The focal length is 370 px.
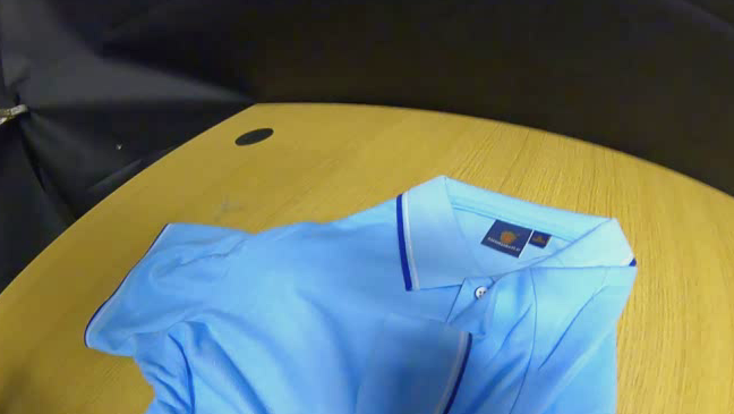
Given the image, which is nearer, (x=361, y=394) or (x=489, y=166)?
(x=361, y=394)

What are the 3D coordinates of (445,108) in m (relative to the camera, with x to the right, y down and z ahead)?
(0.094, -0.140, 0.425)

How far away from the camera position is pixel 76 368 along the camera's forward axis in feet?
0.563

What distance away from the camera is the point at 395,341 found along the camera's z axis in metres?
0.164

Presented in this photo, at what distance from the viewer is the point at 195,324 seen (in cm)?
17.7

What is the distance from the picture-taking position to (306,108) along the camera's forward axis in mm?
511

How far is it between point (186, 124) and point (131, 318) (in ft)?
1.667

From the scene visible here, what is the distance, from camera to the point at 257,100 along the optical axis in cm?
57.4

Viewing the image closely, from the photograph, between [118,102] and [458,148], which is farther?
[118,102]

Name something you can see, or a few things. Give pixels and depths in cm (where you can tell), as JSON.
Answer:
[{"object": "tabletop", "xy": [253, 135], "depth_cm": 45.3}, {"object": "light blue polo shirt", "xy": [304, 330], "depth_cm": 18.0}, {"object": "wooden table", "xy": [732, 353]}]

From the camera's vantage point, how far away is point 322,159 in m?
0.357

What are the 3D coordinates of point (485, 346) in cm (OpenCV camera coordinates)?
(5.9, 7.4, 15.8)

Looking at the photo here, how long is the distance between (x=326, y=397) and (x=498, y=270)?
0.425 ft

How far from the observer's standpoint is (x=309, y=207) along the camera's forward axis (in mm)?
287

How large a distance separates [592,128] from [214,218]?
0.393 metres

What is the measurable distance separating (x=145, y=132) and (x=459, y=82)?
542 millimetres

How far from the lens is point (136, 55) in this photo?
48.7cm

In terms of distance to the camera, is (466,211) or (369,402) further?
(466,211)
